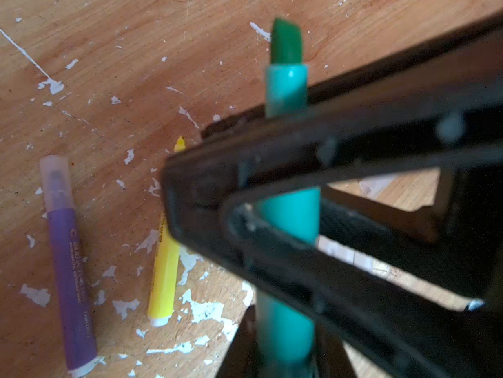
**Question:** Which side of the yellow marker pen at (167, 260), right or left in the camera view, faces away from the purple marker pen at (80, 347)?
**Answer:** right

**Question:** Suppose the image is mirrored across its horizontal midline. Is the yellow marker pen at (167, 260) then right or left of centre?
**Answer:** left

**Question:** If a vertical line through the gripper splits the frame and I delete the piece holding the purple marker pen at (80, 347), is it the right or left piece that gets deleted?
**Answer:** left

